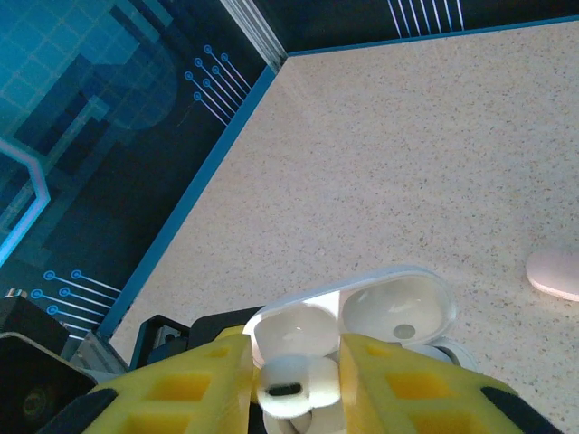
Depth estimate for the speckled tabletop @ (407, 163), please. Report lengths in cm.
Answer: 48.7 centimetres.
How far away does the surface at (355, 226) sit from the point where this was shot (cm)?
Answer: 48.3 centimetres.
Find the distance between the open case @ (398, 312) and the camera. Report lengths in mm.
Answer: 92 millimetres.
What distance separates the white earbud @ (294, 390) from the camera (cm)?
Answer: 8.9 centimetres.
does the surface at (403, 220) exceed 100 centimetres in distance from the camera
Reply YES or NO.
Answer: NO.
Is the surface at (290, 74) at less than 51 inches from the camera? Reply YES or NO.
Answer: YES.
